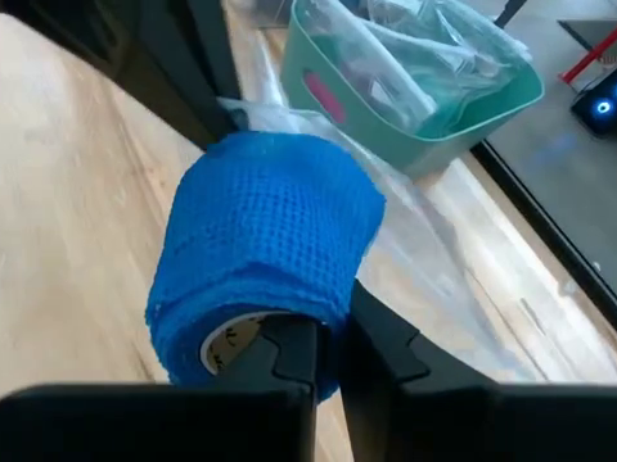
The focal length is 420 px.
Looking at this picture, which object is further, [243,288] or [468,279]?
[468,279]

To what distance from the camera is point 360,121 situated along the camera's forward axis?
34.2 centimetres

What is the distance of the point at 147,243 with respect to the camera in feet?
1.082

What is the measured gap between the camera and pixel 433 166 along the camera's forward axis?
445 mm

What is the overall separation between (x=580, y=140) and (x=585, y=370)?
231.4 centimetres

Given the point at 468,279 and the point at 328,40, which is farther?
the point at 468,279

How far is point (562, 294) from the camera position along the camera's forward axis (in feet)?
1.560

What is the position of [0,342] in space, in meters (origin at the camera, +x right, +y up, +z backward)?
(-0.199, -0.072, -0.257)

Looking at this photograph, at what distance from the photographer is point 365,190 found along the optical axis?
0.396 feet

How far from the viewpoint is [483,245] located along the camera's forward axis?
0.472 m

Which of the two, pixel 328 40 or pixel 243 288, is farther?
pixel 328 40

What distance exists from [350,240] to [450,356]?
0.146ft

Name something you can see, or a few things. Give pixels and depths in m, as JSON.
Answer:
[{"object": "teal bin", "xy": [405, 82], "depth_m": 0.309}, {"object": "roll", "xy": [264, 252], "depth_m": 0.084}]

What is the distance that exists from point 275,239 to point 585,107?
9.795 ft

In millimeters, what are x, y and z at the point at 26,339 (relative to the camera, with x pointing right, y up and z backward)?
(-186, -72, -264)

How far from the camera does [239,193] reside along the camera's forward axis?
95mm

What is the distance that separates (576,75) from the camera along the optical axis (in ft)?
8.644

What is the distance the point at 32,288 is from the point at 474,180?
1.580 ft
